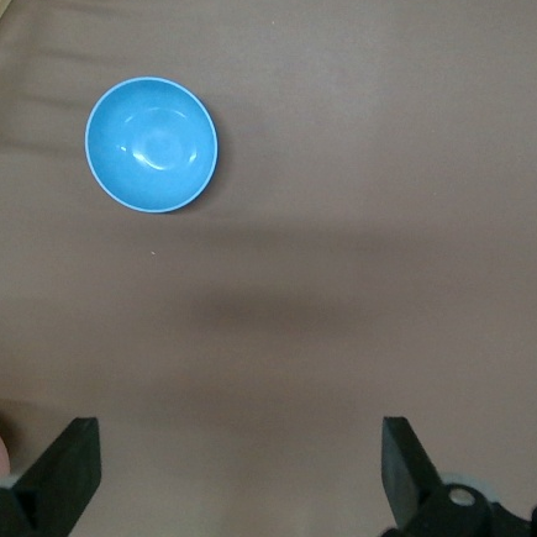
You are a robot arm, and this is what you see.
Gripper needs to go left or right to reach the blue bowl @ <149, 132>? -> left
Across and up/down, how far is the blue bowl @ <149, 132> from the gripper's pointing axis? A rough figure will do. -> 5 in to the left; 6 in up
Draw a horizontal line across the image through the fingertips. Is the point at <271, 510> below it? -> yes
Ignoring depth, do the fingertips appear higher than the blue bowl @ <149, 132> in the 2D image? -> no
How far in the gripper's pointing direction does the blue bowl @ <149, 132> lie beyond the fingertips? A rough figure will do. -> approx. 15 in
